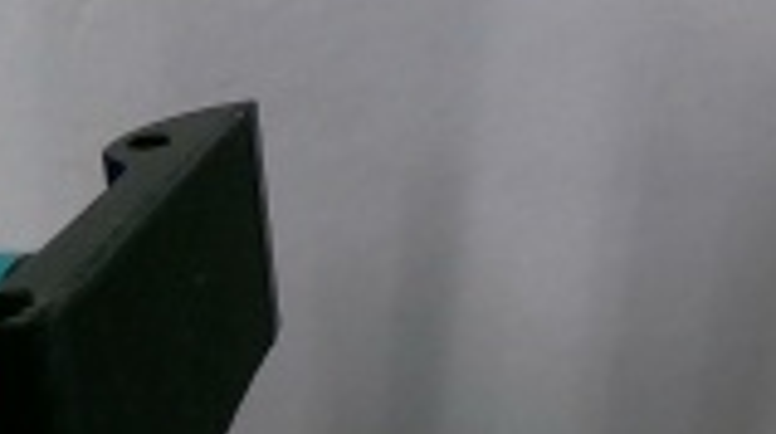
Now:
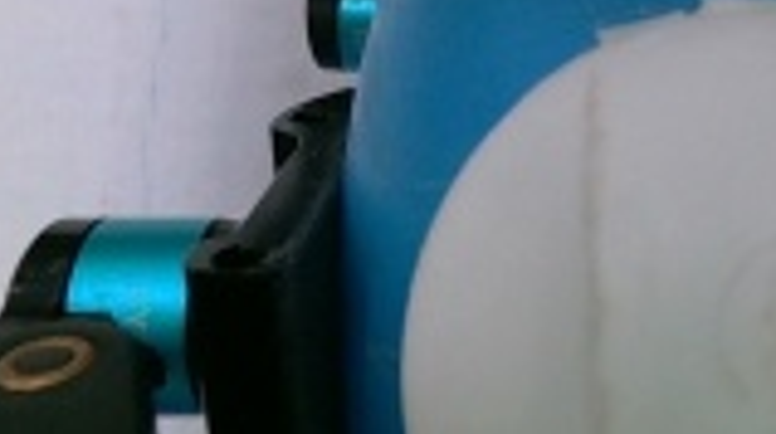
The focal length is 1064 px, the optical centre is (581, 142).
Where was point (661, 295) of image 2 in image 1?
out of view
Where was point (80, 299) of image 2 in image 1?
on the gripper
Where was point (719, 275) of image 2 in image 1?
out of view
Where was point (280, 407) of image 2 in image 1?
on the gripper
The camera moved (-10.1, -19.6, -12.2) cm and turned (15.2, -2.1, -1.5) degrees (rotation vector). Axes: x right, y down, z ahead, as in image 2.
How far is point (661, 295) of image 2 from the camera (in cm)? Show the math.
In image 1: out of view, so can't triangulate
Depth by eye: about 5.5 cm
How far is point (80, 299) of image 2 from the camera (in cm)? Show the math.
In image 1: it moves with the camera, so can't triangulate
Depth by eye: about 8.4 cm
